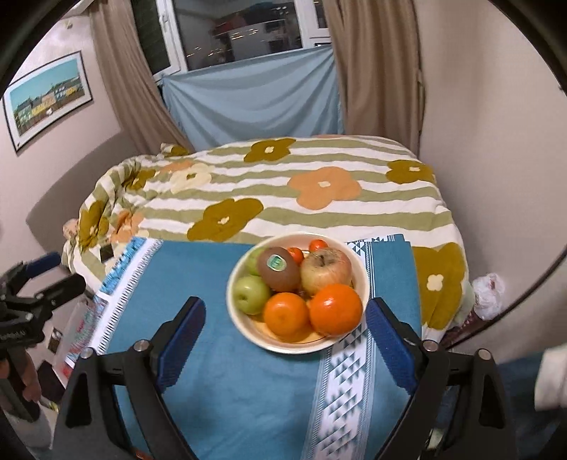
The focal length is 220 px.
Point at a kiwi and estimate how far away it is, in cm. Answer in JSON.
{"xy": [278, 269], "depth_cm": 27.0}
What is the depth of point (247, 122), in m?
1.41
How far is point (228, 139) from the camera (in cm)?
152.3
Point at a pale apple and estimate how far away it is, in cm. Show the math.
Location: (326, 271)
Endpoints: (301, 276), (350, 262)
Apparent size = √((350 - 301)² + (276 - 262)²) = 51 px
Actual size ≈ 6.7 cm
Depth = focal length · actual size / apparent size = 220 · 6.7 / 51 = 28.9 cm
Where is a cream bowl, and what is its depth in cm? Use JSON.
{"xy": [362, 283], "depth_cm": 28.3}
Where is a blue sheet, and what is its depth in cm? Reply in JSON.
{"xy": [255, 103], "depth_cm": 129.8}
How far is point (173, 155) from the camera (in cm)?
147.2
